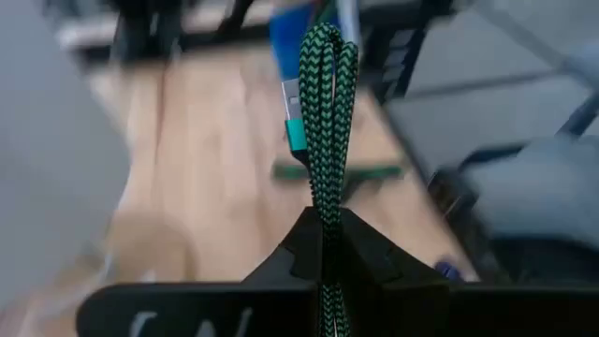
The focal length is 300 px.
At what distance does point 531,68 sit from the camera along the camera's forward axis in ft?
6.906

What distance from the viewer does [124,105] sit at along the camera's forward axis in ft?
1.672

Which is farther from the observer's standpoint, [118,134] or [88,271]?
[88,271]

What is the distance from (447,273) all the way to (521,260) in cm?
45.1

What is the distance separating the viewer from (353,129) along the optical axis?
0.469 m

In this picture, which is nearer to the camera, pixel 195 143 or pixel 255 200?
pixel 255 200

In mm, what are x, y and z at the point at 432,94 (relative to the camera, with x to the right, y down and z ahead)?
(826, -488, 1905)

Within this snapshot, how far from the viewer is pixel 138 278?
0.965 feet

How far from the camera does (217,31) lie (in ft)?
2.007

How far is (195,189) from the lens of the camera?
1.314 feet

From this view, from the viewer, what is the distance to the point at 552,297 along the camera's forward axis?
0.035 meters

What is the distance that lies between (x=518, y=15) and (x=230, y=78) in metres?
3.116

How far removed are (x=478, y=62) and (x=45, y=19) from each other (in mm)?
2544

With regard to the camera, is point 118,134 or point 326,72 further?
point 118,134

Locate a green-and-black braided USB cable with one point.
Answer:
[322, 111]

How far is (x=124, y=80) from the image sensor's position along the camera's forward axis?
1.813ft

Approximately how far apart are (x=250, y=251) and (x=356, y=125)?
0.251m

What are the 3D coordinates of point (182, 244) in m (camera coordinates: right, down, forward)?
(-0.139, 0.085, 0.351)
